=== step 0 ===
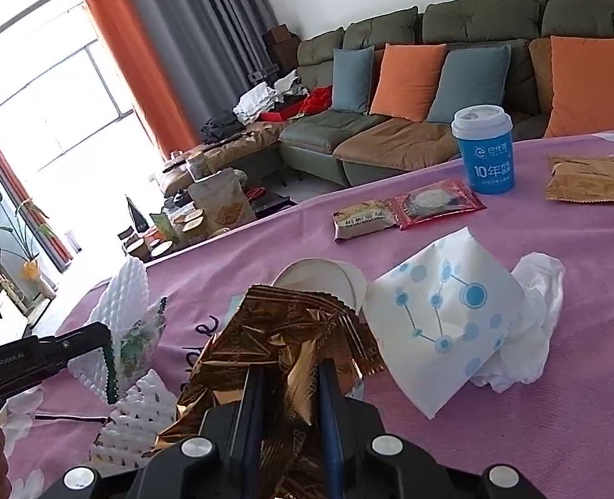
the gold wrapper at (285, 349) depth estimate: 11 cm
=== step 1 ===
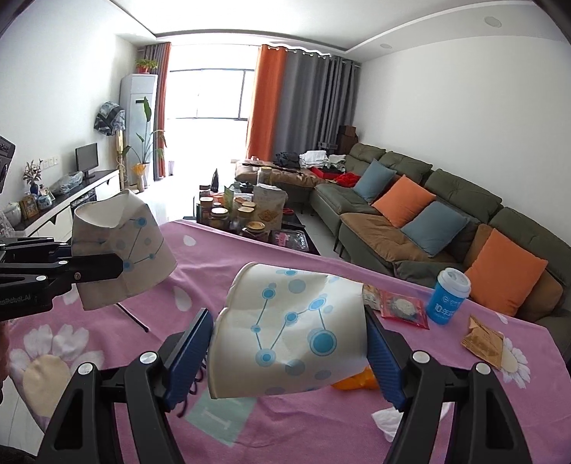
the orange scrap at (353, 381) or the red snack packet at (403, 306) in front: The orange scrap
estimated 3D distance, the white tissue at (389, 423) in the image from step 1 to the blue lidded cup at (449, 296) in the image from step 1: 21 cm
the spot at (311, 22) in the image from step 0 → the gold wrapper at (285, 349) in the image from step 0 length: 354 cm
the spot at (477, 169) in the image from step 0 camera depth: 34 cm
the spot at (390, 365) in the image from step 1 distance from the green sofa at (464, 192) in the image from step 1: 183 cm
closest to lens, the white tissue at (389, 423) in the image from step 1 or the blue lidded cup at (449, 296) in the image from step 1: The white tissue
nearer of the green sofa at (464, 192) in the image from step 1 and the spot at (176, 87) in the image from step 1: The green sofa at (464, 192) in the image from step 1
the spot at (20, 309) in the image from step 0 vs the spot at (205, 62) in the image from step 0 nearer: The spot at (20, 309) in the image from step 0
